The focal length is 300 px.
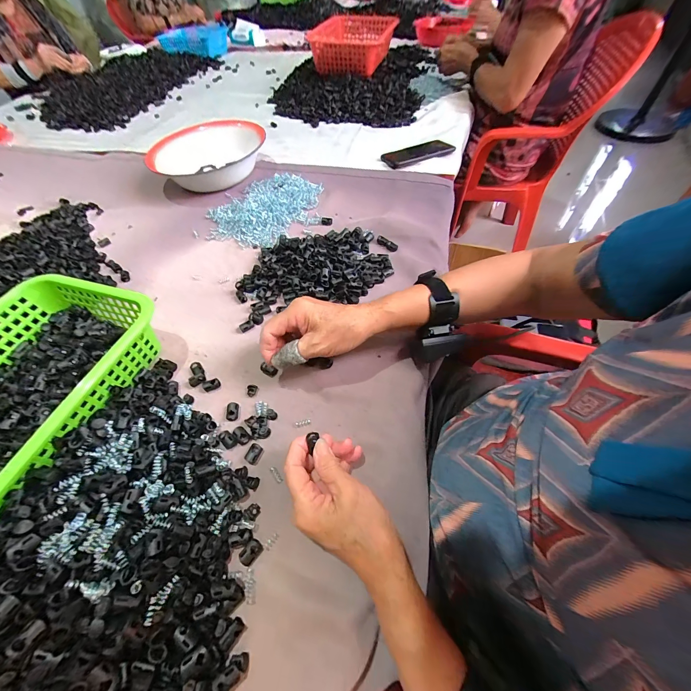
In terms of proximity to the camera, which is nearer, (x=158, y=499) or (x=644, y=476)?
(x=644, y=476)

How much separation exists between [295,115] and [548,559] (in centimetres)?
117.0

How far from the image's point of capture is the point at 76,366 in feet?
1.167

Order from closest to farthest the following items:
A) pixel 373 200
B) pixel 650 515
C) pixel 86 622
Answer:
1. pixel 650 515
2. pixel 86 622
3. pixel 373 200

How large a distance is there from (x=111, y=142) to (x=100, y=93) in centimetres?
42.3

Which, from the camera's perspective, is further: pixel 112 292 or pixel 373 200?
pixel 373 200

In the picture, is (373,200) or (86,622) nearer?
(86,622)

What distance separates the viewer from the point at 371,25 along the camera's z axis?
1.106m

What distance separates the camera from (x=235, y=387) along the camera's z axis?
1.229ft

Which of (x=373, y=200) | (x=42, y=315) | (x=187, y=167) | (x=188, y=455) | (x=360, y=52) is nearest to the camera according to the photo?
(x=188, y=455)

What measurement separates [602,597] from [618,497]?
0.059 m

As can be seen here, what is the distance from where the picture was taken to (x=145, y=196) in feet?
2.247

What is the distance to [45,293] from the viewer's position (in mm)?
410

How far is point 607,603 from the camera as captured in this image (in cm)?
17.1

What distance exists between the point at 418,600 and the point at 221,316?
0.407 m

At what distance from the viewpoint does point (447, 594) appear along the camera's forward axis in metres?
0.288

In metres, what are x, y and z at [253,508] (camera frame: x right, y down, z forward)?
(-0.092, 0.162, 0.295)

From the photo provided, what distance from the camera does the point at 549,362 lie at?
424mm

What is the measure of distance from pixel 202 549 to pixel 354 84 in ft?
3.914

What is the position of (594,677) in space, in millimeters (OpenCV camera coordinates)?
(154, 205, 183)

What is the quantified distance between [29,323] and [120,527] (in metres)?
0.341

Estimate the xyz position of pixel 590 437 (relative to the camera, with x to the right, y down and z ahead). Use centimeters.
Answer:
(18.9, 7.1, 22.8)

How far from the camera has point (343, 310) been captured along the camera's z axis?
31.3 cm
